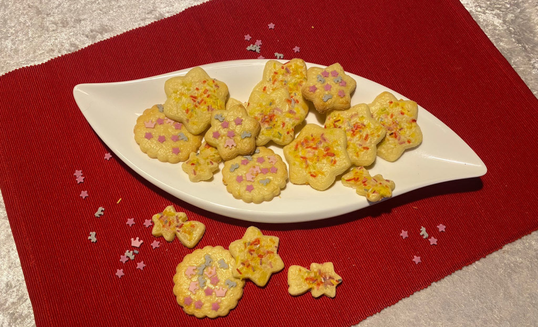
Okay, and how long is the star-shaped cookie at [396, 125]? -> 0.056 m
Edge to edge, how wide is the cookie on placemat at [207, 283]? -> 0.063 m
Measure longest side of the white ceramic plate at [292, 198]. -> 0.359 m
how far the white ceramic plate at [292, 198] from the cookie on placemat at [207, 283] -> 0.109 m
Tell me the distance from the viewpoint to the white ceramic plate at [292, 198]. -> 0.493 m
